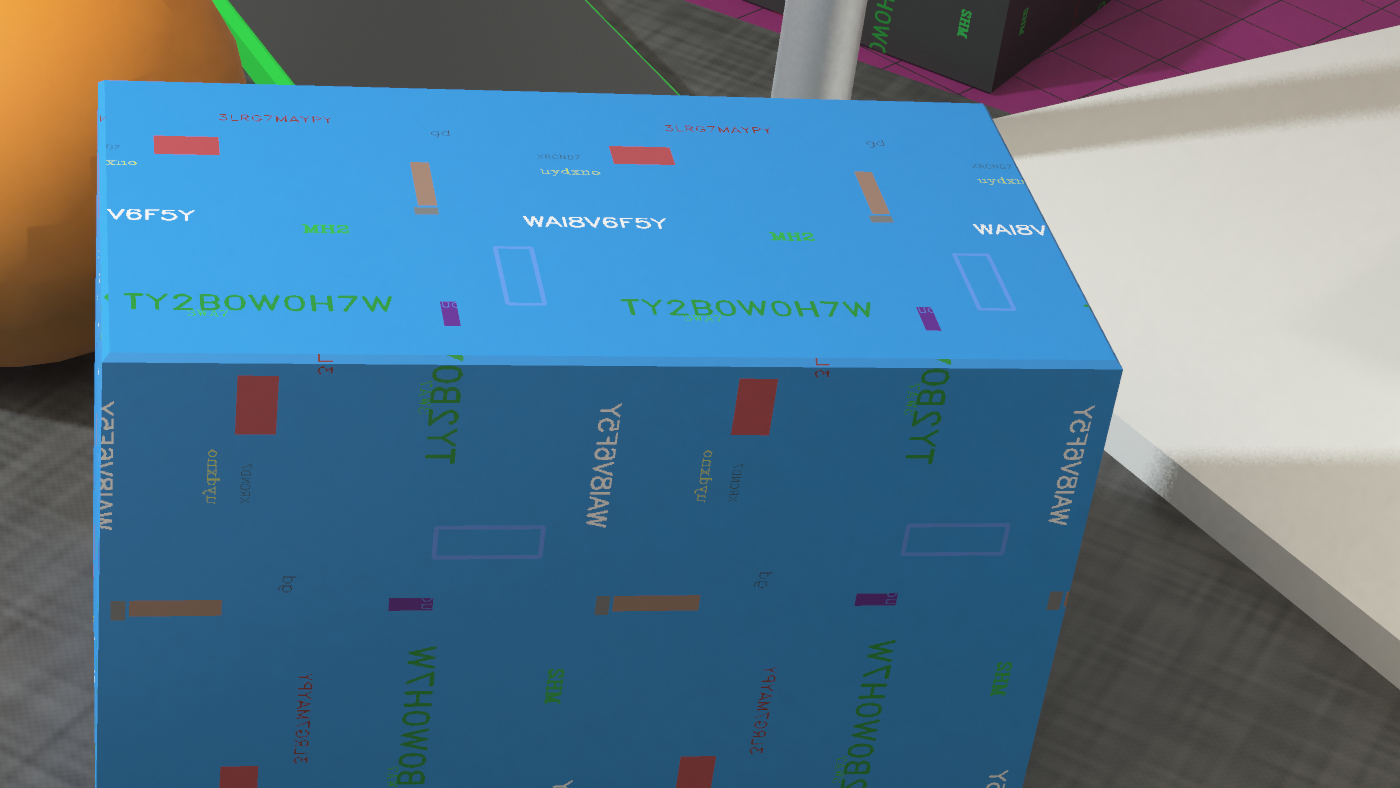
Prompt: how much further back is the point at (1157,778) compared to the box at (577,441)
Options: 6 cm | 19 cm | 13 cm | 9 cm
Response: 6 cm

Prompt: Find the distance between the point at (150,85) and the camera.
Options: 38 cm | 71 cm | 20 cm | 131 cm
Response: 38 cm

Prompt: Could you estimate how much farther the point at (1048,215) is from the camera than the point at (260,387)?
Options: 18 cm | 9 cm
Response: 18 cm

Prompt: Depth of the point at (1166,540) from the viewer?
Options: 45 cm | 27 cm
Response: 45 cm

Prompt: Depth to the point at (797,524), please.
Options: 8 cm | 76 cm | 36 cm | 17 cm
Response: 36 cm

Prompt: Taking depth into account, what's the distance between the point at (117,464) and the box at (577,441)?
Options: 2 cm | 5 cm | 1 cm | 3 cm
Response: 5 cm

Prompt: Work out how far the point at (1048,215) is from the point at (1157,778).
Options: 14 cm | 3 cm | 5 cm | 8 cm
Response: 14 cm

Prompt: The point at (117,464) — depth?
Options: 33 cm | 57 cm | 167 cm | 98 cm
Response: 33 cm

